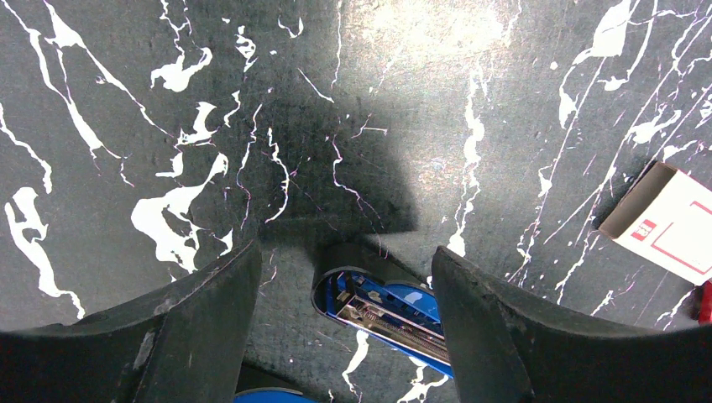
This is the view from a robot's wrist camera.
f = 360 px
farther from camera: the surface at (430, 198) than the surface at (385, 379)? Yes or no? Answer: No.
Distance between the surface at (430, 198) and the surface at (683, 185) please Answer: 11.1 cm.
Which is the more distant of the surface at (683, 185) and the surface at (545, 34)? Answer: The surface at (683, 185).
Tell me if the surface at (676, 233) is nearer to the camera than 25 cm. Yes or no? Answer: Yes.
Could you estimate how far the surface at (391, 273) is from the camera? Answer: 15.5 cm.
